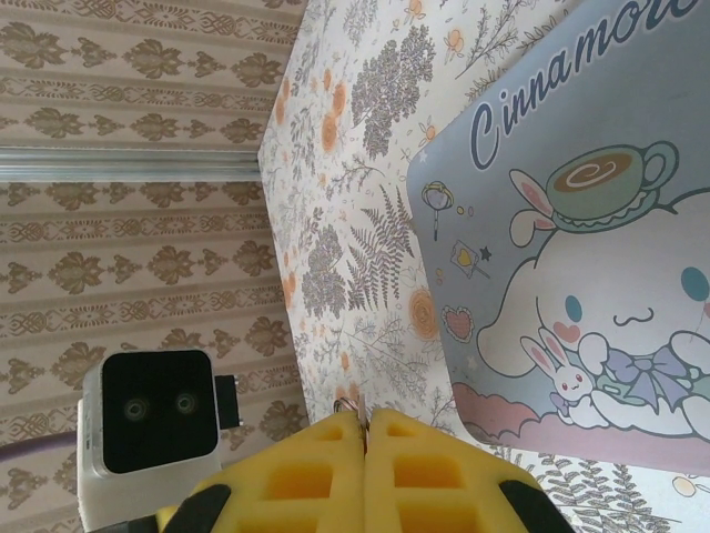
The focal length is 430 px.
What distance is there between the spot at (656, 311) and the spot at (281, 378) (centimetres)? A rough figure will do. Leave out the unit.
66
Estimate how far from the lens the spot at (287, 27) is. [centimetres] A rough figure will do. Leave out the unit.
57
The spot at (225, 173) and the spot at (597, 333): which of them is farther from the lens?
spot at (225, 173)
Please verify whether the lens is less than 7 cm from the spot at (656, 311). Reply YES or NO.
NO
The spot at (579, 421) and the spot at (281, 378): which one is nearer to the camera?
spot at (579, 421)
Need depth of the spot at (578, 21) from the camera. [centimetres] A rough figure will do. Leave out the unit.
12
